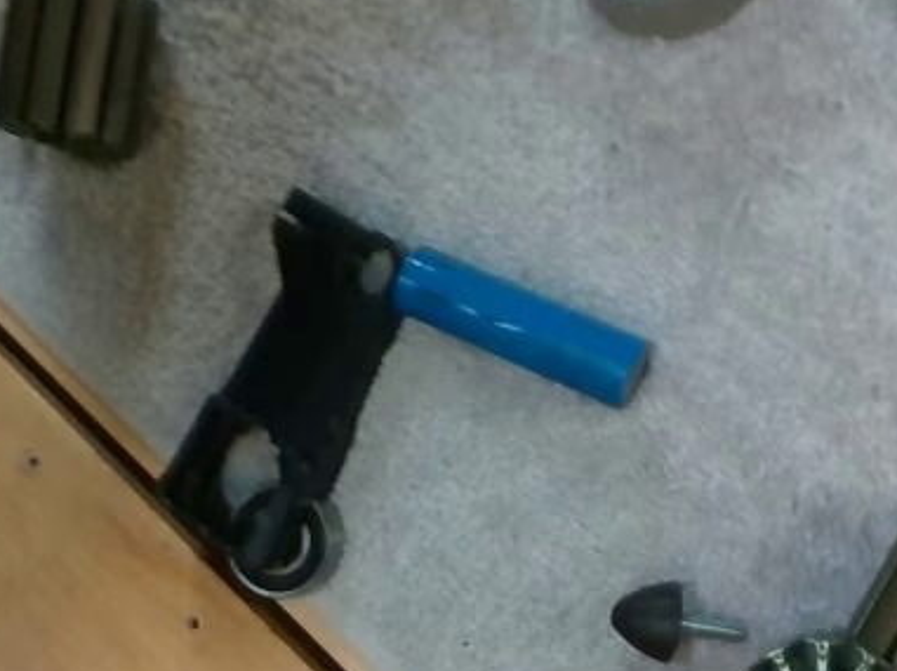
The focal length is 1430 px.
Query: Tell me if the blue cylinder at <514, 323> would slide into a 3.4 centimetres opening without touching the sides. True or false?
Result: True.
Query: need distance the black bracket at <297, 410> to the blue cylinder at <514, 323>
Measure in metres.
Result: 0.062 metres.
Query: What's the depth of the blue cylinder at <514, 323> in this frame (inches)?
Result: 13.8 inches.
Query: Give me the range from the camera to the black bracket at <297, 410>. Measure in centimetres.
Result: 37.5 centimetres.
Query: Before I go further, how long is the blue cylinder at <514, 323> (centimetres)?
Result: 6.6 centimetres.
